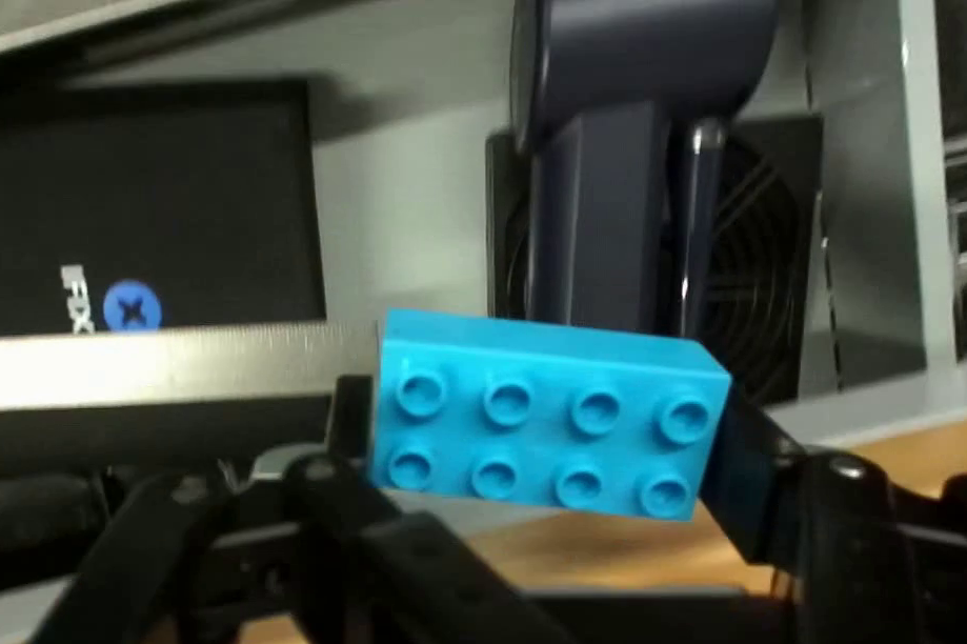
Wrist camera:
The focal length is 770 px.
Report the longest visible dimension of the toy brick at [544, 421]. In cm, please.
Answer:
Probably 6.5 centimetres.
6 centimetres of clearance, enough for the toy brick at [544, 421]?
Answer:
Yes.
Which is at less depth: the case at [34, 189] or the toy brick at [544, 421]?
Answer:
It looks like the toy brick is nearer.
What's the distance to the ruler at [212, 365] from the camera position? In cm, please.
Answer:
Estimated at 28.3 centimetres.
